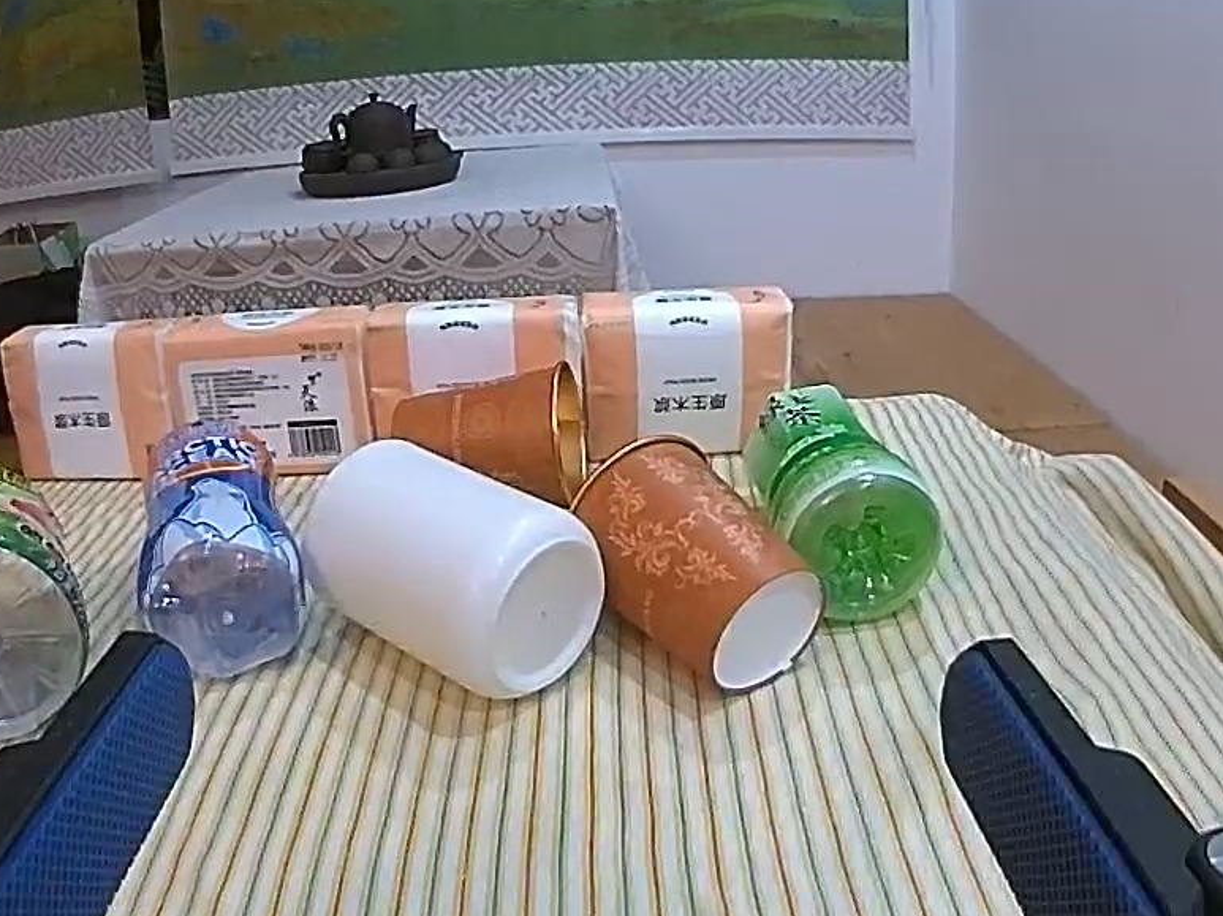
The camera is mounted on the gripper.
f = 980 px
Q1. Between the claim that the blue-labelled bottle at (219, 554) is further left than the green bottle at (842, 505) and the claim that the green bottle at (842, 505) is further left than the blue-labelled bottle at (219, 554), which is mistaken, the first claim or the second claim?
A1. the second claim

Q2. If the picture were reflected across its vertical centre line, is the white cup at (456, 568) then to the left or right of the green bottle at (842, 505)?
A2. right

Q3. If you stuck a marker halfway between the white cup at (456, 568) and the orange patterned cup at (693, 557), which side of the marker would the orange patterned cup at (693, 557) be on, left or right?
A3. right

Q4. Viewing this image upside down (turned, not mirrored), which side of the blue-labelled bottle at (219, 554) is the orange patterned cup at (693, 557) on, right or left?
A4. left

